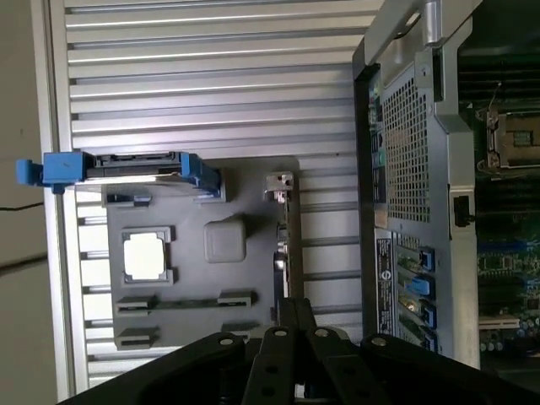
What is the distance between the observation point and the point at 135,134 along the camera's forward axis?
1.238ft

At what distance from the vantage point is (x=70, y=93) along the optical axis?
1.233 feet

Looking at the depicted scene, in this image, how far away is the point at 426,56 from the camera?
22.2 centimetres

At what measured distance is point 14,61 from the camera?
1.23 m

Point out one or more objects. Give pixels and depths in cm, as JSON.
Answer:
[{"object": "edge-on gpu", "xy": [283, 244], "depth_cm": 29.8}]

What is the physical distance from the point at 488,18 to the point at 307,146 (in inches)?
7.70

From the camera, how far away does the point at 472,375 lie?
0.09m

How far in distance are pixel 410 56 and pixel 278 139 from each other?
0.16 meters

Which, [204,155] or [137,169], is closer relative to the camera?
[137,169]

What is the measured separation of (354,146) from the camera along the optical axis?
0.38 m

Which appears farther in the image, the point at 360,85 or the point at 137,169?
the point at 360,85

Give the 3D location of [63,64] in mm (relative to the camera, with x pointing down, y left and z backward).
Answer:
(-161, 235, -375)

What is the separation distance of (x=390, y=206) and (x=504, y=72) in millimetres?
205

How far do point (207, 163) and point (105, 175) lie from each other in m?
0.16

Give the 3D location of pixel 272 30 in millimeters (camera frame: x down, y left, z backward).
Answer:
(-198, -2, -375)

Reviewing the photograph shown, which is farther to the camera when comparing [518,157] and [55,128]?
[55,128]

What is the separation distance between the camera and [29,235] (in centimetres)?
122.7

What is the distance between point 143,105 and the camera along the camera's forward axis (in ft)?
1.24
